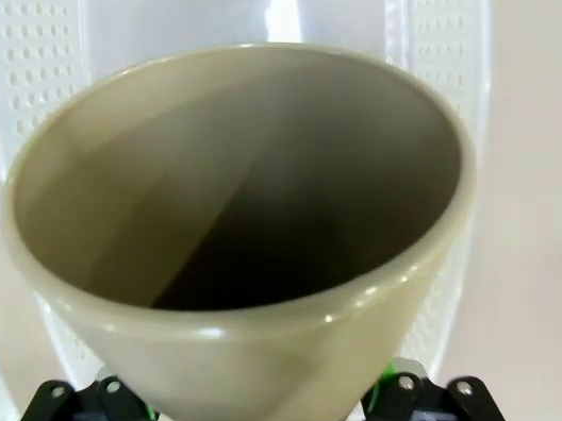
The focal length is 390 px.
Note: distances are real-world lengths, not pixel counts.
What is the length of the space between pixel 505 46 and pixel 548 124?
6.2 cm

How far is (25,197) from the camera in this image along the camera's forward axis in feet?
0.231

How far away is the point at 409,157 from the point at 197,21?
188 mm

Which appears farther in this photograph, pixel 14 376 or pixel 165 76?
pixel 14 376

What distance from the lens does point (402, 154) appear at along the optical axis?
9.2 cm

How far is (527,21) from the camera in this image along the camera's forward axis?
203 millimetres

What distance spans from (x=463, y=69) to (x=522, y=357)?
0.810 feet

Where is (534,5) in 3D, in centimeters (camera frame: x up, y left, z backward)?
(14.2, -17.7, -20.0)

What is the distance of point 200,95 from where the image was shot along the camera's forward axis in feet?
0.356

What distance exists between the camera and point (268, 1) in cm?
21.6

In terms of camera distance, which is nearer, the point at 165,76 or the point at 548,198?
the point at 165,76

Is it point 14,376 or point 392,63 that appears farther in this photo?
point 14,376

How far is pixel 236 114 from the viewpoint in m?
0.114

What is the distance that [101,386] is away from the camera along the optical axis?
9.6 centimetres

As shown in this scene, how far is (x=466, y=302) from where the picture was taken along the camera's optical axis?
0.249 m

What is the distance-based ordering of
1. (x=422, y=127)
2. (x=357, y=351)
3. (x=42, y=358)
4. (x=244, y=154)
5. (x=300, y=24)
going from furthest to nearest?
(x=42, y=358) > (x=300, y=24) > (x=244, y=154) > (x=422, y=127) > (x=357, y=351)

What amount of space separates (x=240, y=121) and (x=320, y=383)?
79 mm

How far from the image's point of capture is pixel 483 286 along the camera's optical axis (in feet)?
0.808

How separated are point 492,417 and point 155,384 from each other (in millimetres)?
84

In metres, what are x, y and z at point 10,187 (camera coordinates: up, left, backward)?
(0.005, 0.056, -0.067)

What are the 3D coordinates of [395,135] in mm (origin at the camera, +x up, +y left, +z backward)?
(19, -29, -93)

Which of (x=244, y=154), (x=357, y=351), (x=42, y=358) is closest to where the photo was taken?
(x=357, y=351)

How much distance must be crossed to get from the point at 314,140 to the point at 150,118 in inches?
1.92
